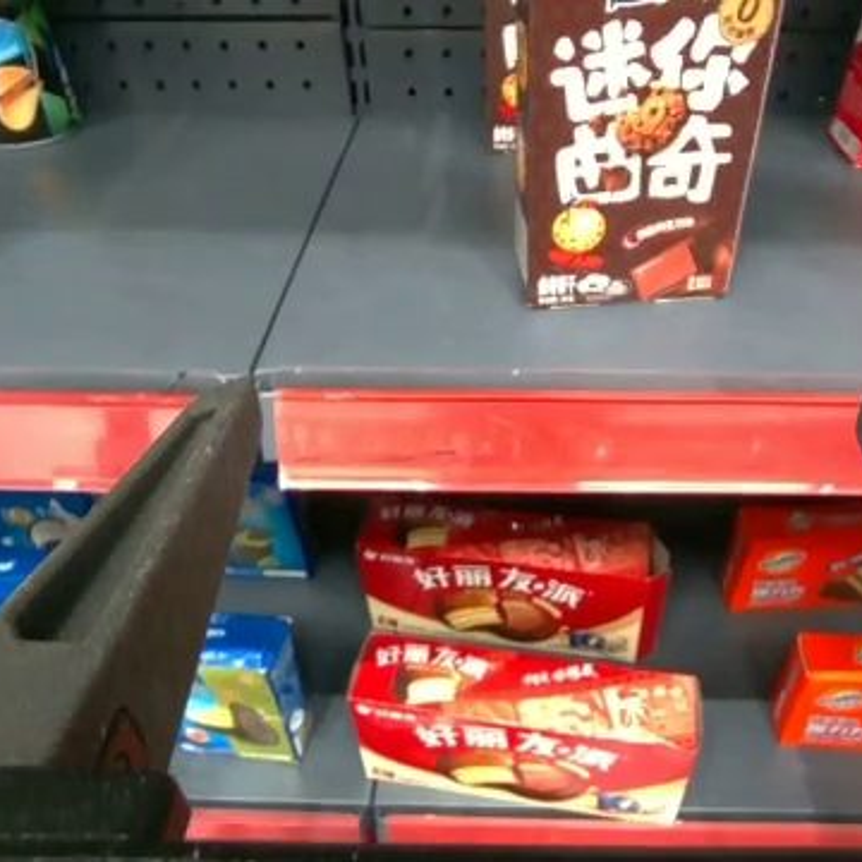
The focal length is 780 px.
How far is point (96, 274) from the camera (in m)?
0.361
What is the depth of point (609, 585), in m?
0.596
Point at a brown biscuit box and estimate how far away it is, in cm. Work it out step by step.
Location: (642, 70)
Endpoints: (519, 151), (752, 156)
Span in the image = √((752 - 519)² + (156 - 151)²) = 233 px
Physical span ≈ 9.0 cm
Depth = focal length · physical span / span in the image = 780 · 9.0 / 233 = 30.1 cm
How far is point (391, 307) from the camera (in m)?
0.336
